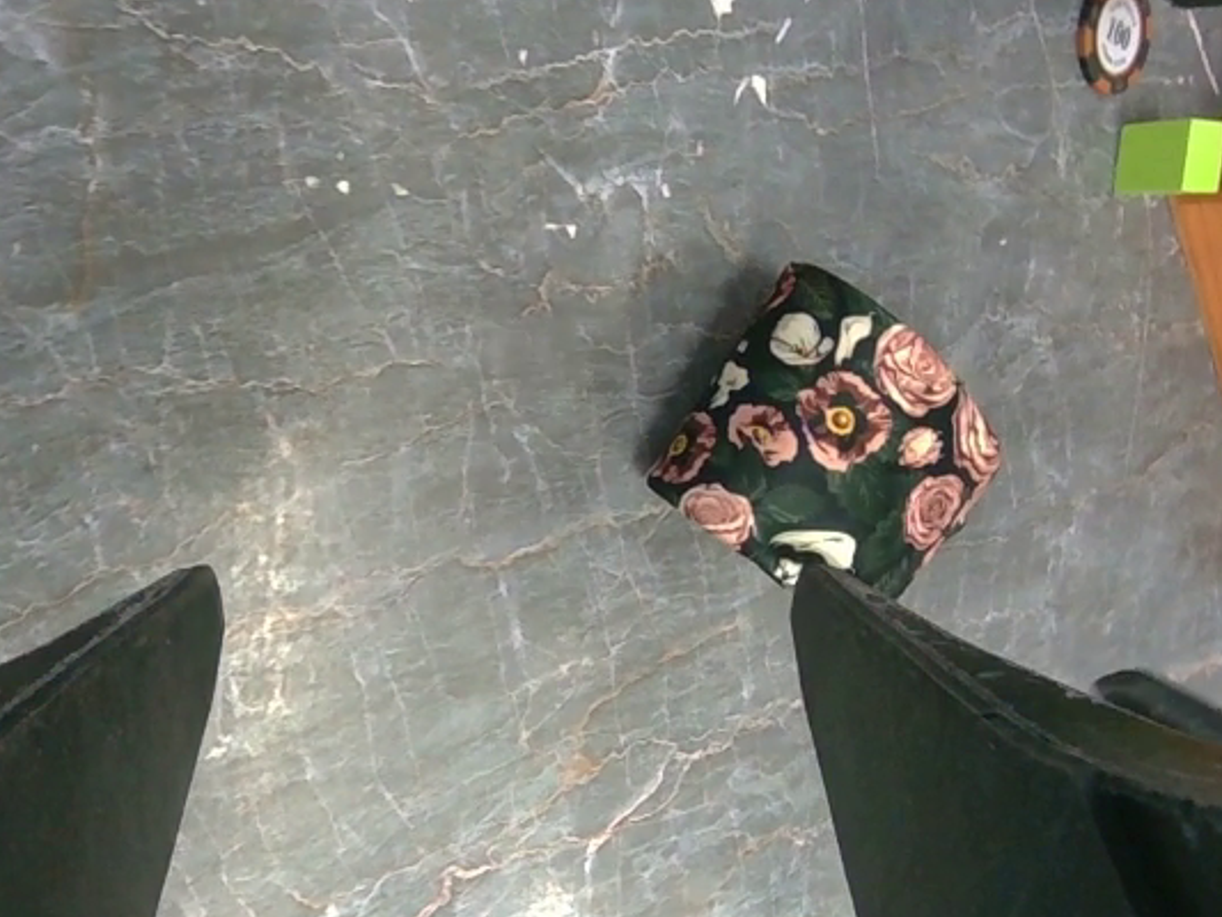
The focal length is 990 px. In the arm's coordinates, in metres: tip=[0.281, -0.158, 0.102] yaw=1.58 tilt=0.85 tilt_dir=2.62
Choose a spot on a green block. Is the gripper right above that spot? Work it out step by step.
Green block: at (1172, 150)
Where the gripper would land: (307, 483)
Gap right in the picture ≈ 0.309 m
Gap up in the picture ≈ 0.089 m
Picture right, in the arm's axes = (cos(yaw), sin(yaw)) = (cos(1.58), sin(1.58)) = (-0.009, 1.000)
Picture up, in the arm's axes = (-sin(yaw), cos(yaw)) = (-1.000, -0.009)
Move = gap right × picture right + gap up × picture up = 0.309 × (-0.009, 1.000) + 0.089 × (-1.000, -0.009) = (-0.092, 0.308) m
Target = tip + move = (0.281, -0.158) + (-0.092, 0.308) = (0.189, 0.150) m
Length of the move = √((-0.092)² + 0.308²) = 0.321 m
Lined up (within 0.02 m)? 0.321 ≥ 0.02, so no
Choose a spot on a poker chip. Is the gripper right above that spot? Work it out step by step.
Poker chip: at (1113, 24)
Where the gripper would land: (307, 483)
Gap right in the picture ≈ 0.290 m
Gap up in the picture ≈ 0.131 m
Picture right, in the arm's axes = (cos(yaw), sin(yaw)) = (cos(1.58), sin(1.58)) = (-0.009, 1.000)
Picture up, in the arm's axes = (-sin(yaw), cos(yaw)) = (-1.000, -0.009)
Move = gap right × picture right + gap up × picture up = 0.290 × (-0.009, 1.000) + 0.131 × (-1.000, -0.009) = (-0.134, 0.289) m
Target = tip + move = (0.281, -0.158) + (-0.134, 0.289) = (0.147, 0.131) m
Length of the move = √((-0.134)² + 0.289²) = 0.319 m
Lined up (within 0.02 m)? 0.319 ≥ 0.02, so no
